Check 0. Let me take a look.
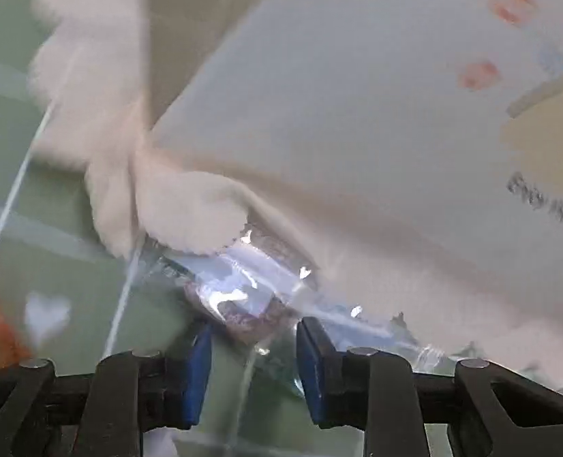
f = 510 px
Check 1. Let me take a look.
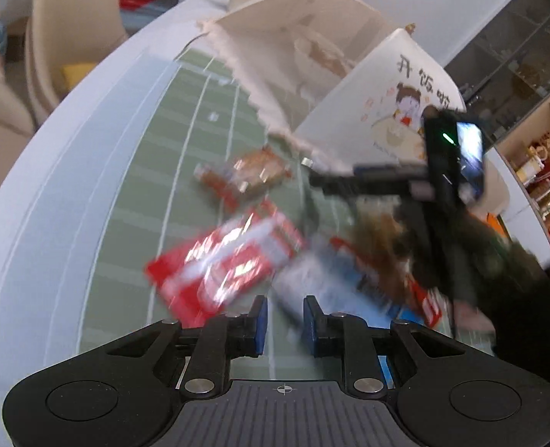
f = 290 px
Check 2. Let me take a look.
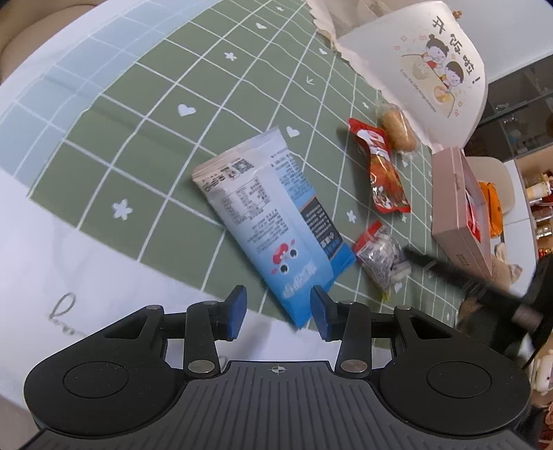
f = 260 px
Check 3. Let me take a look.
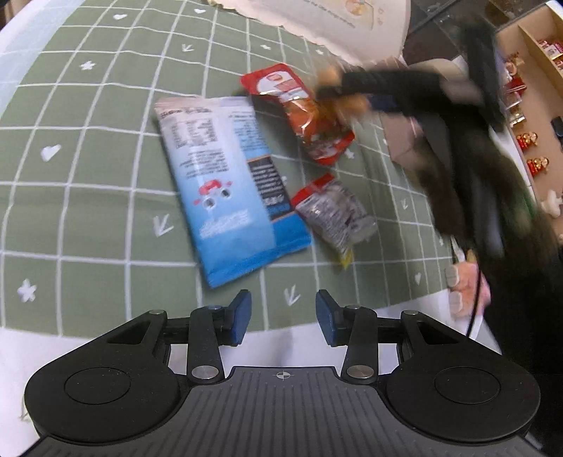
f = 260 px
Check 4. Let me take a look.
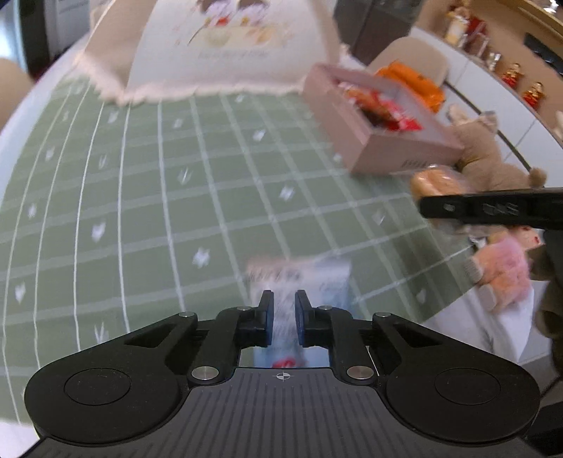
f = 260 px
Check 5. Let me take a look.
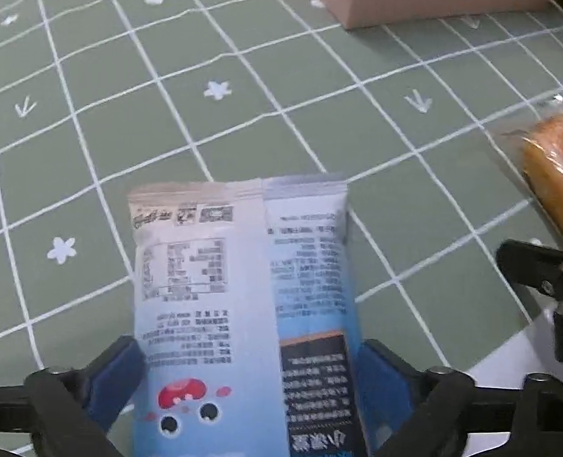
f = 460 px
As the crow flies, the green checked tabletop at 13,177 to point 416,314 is 20 centimetres.
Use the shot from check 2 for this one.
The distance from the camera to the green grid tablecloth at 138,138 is 17 centimetres.
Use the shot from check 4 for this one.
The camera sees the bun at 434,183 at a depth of 20 centimetres.
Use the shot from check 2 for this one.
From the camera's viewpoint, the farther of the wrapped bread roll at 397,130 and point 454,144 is point 454,144.
